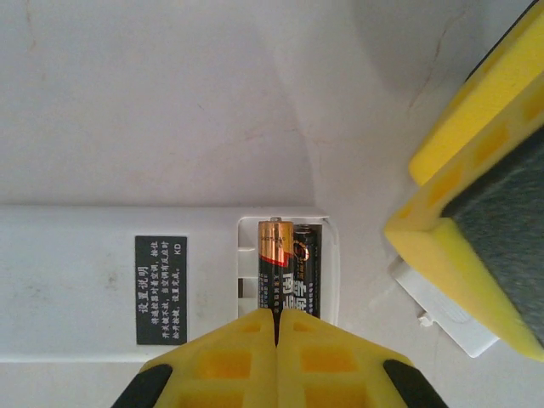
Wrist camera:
The remote control at column 86, row 290 from the tilted battery at column 274, row 255, distance? Answer in a sentence.
It's about 2.6 in.

Estimate the camera's range to the seated battery at column 307, row 272. Answer in a sentence.
The seated battery at column 307, row 272 sits about 4.5 in away.

camera to the remote control at column 86, row 290 distance pls
Tell me briefly.
About 4.3 in from the camera.

Which is closer to the camera if you compare the tilted battery at column 274, row 255 and pixel column 244, row 121? Tell me briefly.
The tilted battery at column 274, row 255, it seems.

Estimate how far from the lens pixel column 158, row 296 is. Tell me briefly.
Approximately 4.4 in.

Depth reading at pixel column 263, row 30? Answer in a sentence.
The camera is 4.9 in from pixel column 263, row 30.

Where along the depth axis is pixel column 87, row 373, counting from the camera? Answer in a sentence.
I'd estimate 5.1 in.

What's the camera's distance to pixel column 54, row 30? Answer in a sentence.
It's 4.8 in away.

